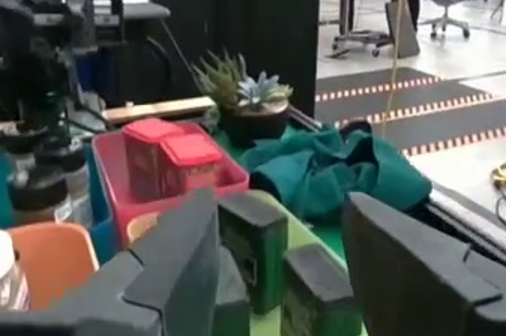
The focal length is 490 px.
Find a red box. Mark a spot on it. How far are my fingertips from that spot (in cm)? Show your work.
Where the fingertips would meet: pixel (284, 208), depth ≈ 10.9 cm
Red box: pixel (191, 158), depth ≈ 47.0 cm
Forward = object depth − fingertip depth = 47.0 − 10.9 = 36.1 cm
Right of the fingertips ≈ -5.4 cm
Down from the fingertips ≈ 1.3 cm
Total distance = √(forward² + right² + down²) = √(36.1² + (-5.4)² + 1.3²) = 36.5 cm
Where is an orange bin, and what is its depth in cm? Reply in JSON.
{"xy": [57, 257], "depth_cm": 36.3}
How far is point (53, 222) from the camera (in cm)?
36.6
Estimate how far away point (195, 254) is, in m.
0.08
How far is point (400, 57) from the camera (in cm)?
478.5
